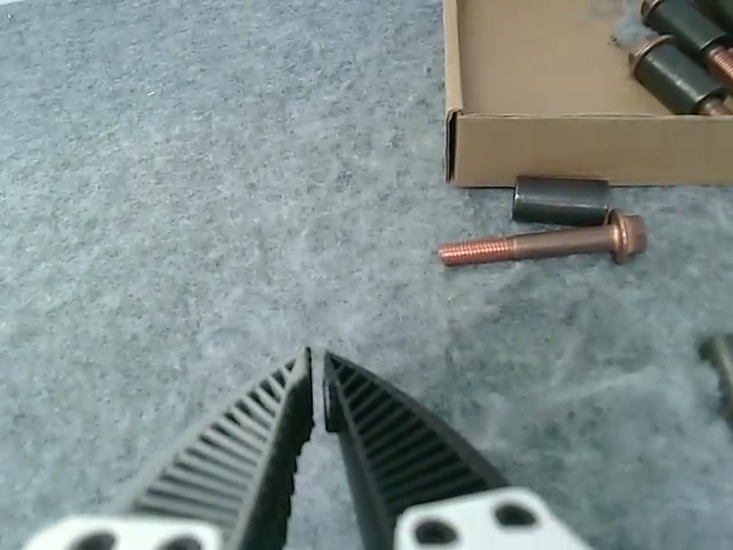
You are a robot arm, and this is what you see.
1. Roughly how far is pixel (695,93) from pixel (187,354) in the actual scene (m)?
approximately 0.228 m
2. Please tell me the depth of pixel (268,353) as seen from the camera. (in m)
approximately 0.193 m
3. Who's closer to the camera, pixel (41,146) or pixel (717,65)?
pixel (717,65)
